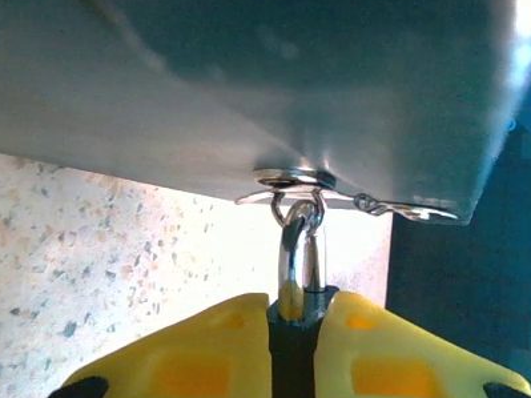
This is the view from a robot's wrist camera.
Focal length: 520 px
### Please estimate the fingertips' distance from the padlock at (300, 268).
1.2 cm.

